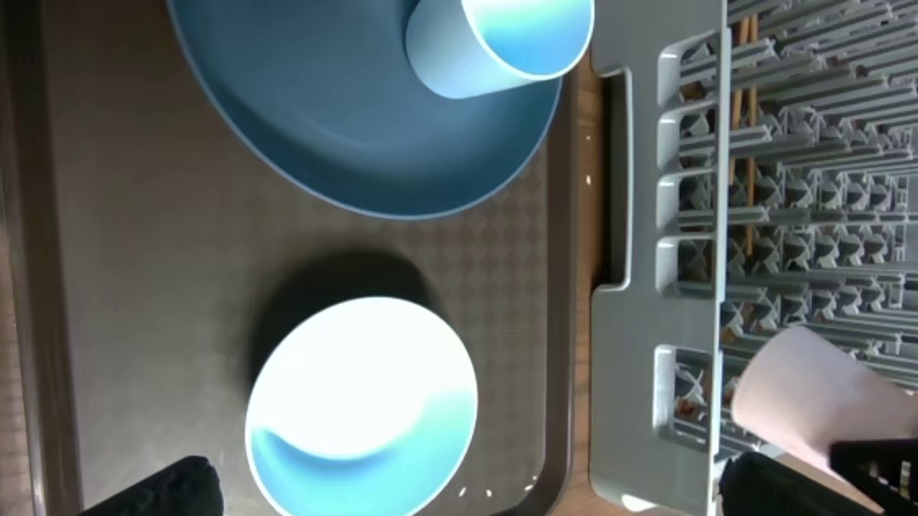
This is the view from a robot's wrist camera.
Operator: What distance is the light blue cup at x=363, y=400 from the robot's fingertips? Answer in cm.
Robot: 21.8 cm
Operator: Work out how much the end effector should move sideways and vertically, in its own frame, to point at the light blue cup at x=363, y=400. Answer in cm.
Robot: 5.9 cm left, 11.5 cm down
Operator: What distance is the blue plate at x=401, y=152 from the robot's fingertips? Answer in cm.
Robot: 24.0 cm
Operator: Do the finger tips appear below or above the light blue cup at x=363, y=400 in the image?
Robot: below
